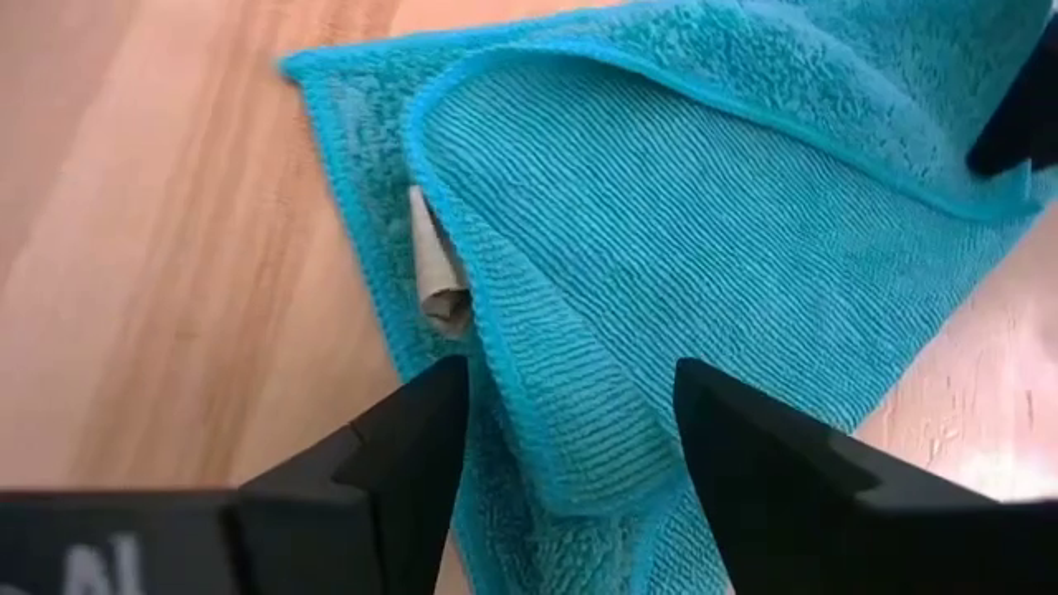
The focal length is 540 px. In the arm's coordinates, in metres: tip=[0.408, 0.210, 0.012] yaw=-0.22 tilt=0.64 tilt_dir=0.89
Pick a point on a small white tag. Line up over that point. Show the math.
Small white tag: pixel (438, 266)
Where the gripper would land: (562, 392)
Gap right in the image ≈ -0.028 m
Gap up in the image ≈ 0.025 m
Image right, in the arm's axes = (cos(yaw), sin(yaw)) = (cos(-0.22), sin(-0.22)) = (0.976, -0.218)
Image up, in the arm's axes = (-sin(yaw), cos(yaw)) = (0.218, 0.976)
Move = gap right × image right + gap up × image up = -0.028 × (0.976, -0.218) + 0.025 × (0.218, 0.976) = (-0.022, 0.031) m
New position = tip + move = (0.408, 0.210) + (-0.022, 0.031) = (0.386, 0.241) m
Length of the move = √((-0.022)² + 0.031²) = 0.038 m
Lined up before the move (within 0.02 m)? 0.038 ≥ 0.02, so no
